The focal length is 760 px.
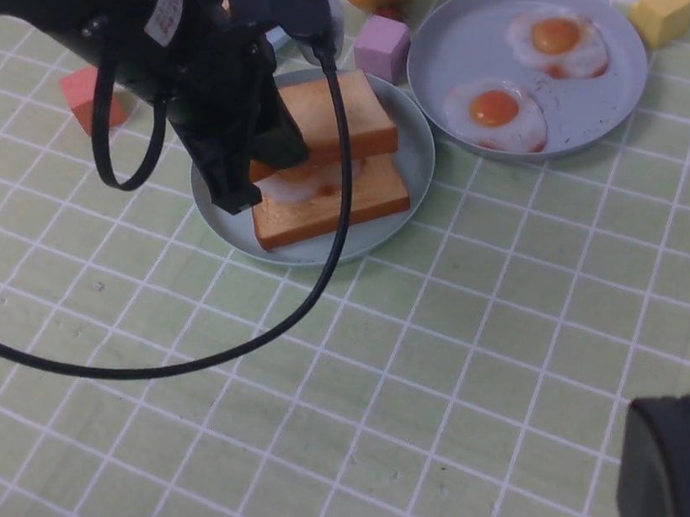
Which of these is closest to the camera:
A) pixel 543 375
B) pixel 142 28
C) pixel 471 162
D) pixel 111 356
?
pixel 142 28

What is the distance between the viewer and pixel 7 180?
2.114 ft

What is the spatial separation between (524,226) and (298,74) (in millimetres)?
229

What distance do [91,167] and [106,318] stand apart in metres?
0.147

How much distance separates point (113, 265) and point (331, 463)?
231 mm

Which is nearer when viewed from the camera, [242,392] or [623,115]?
[242,392]

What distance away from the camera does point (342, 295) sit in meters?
0.545

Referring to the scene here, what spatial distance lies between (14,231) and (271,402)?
26.3 centimetres

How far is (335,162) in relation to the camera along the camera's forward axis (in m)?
0.550

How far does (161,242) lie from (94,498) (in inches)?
7.59

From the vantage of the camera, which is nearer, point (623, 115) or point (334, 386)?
point (334, 386)

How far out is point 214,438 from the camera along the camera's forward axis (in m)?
0.503

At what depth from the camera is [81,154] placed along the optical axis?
64.8cm

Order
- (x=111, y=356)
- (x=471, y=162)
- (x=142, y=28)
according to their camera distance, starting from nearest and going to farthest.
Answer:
(x=142, y=28), (x=111, y=356), (x=471, y=162)

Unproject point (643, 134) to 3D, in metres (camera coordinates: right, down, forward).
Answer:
(0.228, -0.095, 0.580)

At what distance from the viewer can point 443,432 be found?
1.586 ft

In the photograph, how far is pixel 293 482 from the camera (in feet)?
1.576

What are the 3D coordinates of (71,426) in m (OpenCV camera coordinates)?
(-0.184, 0.113, 0.522)

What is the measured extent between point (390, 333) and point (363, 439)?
7.6cm

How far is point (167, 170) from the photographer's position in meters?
0.626

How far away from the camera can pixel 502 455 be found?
18.51 inches

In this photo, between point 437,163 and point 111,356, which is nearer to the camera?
point 111,356

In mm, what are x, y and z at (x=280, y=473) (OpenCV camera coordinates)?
(-41, 137, 485)
